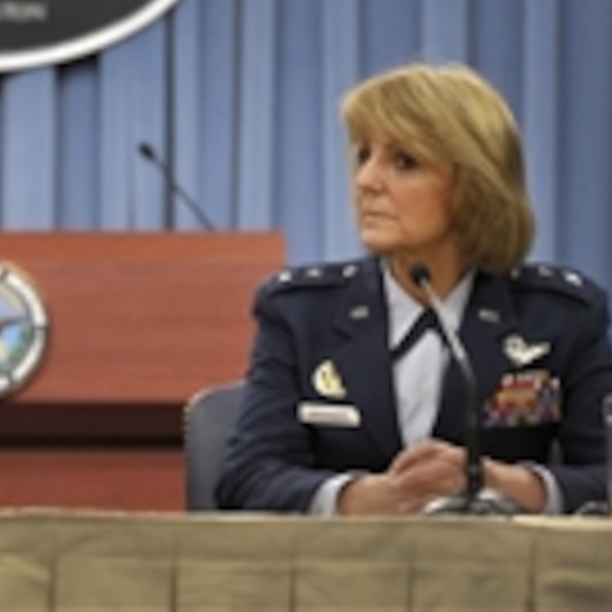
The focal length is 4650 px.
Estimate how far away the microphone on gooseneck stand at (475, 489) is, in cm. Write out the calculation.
Endpoints: (420, 263), (433, 513)
Real size ≈ 26.3 cm
Size in pixels = sqrt((433 - 420)^2 + (513 - 263)^2) = 250 px
Depth = focal length * real size / size in pixels = 4650 * 26.3 / 250 = 489.2 cm
